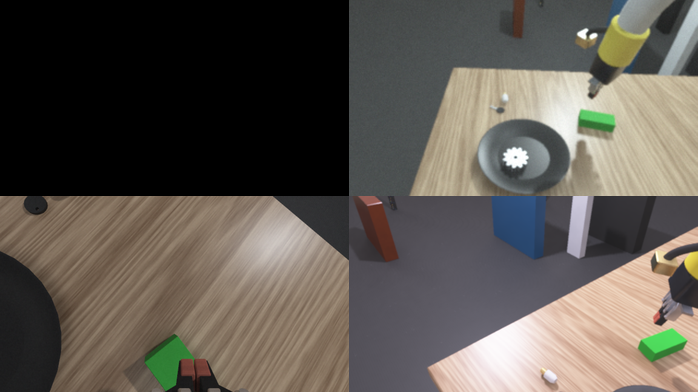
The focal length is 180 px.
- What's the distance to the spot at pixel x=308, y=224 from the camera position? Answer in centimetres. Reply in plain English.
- Around 113.4cm.
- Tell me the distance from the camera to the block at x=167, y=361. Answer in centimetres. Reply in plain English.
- About 18.7cm.
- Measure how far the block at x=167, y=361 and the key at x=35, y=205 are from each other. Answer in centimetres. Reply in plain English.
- My estimate is 23.4cm.
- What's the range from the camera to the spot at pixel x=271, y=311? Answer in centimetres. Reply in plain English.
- Depth: 24.1cm.
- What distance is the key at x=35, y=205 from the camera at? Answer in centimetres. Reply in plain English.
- Close to 21.4cm.
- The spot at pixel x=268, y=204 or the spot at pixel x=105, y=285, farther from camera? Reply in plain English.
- The spot at pixel x=268, y=204.
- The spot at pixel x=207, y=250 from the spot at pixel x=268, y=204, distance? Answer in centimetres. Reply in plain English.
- About 11.7cm, straight-line.
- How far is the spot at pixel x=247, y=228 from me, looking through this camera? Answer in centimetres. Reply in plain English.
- Close to 25.2cm.
